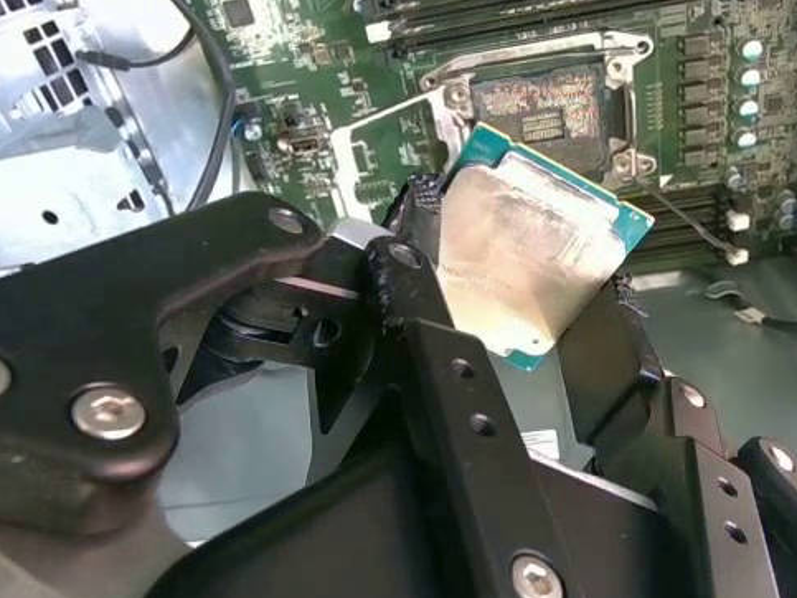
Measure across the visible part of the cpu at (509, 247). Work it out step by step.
Real span ≈ 4.0 cm
Edge pixels: (441, 208), (591, 295)
Span in pixels = √((591 - 441)² + (295 - 208)²) = 173 px
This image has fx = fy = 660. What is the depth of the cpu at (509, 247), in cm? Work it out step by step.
Distance = focal length · real span / span in pixels = 660 · 4.0 / 173 = 15.3 cm
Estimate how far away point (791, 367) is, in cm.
28.4
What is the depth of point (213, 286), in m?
0.084
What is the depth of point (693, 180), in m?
0.318
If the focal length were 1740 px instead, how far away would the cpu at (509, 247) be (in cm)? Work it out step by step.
Distance = focal length · real span / span in pixels = 1740 · 4.0 / 173 = 40.2 cm
